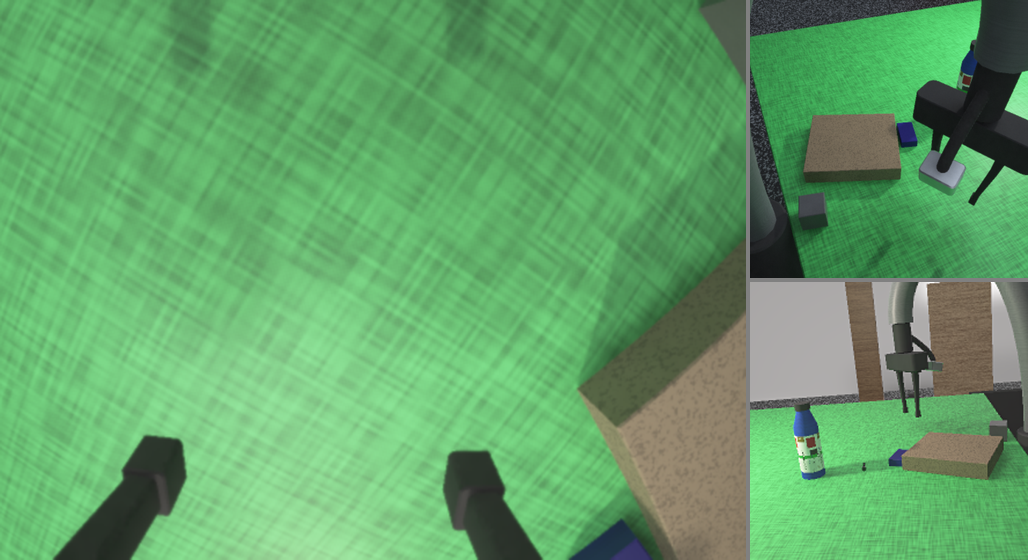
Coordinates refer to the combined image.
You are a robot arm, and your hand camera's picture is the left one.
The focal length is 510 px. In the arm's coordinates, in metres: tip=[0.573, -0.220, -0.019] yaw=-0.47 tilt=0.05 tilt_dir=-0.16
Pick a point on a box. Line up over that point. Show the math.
Box: at (734, 391)
Where the gripper would land: (315, 377)
Offset right in the picture: about 0.143 m
Offset up in the picture: about 0.003 m
Picture right, in the arm's axes = (cos(yaw), sin(yaw)) = (cos(-0.47), sin(-0.47)) = (0.892, -0.453)
Picture up, in the arm's axes = (-sin(yaw), cos(yaw)) = (0.453, 0.892)
Move = offset right * picture right + offset up * picture up = 0.143 * (0.892, -0.453) + 0.003 * (0.453, 0.892) = (0.129, -0.062) m
Goal = tip + move = (0.573, -0.220) + (0.129, -0.062) = (0.702, -0.282) m
Distance to move = sqrt(0.129^2 + (-0.062)^2) = 0.143 m
Lined up before moving (within 0.02 m)? 0.143 >= 0.02, so no
